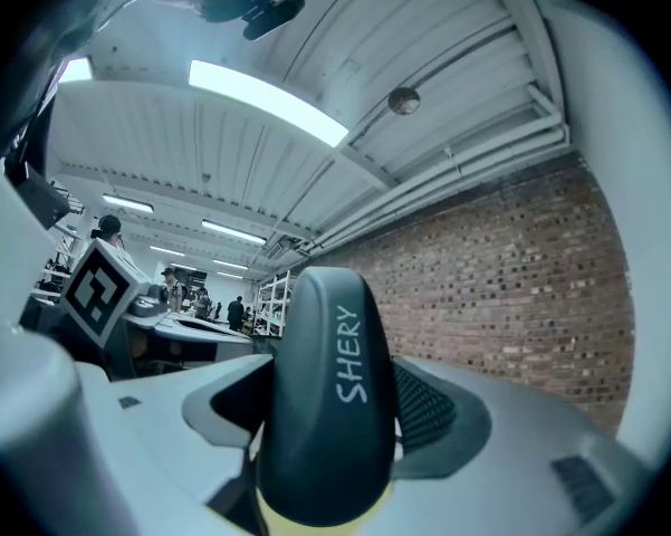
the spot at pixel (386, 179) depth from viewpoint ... 171cm
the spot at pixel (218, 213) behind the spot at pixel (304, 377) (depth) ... 227cm
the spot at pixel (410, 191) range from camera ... 151cm
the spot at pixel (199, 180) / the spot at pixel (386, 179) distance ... 251cm
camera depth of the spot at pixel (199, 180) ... 186cm
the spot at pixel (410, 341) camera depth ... 150cm
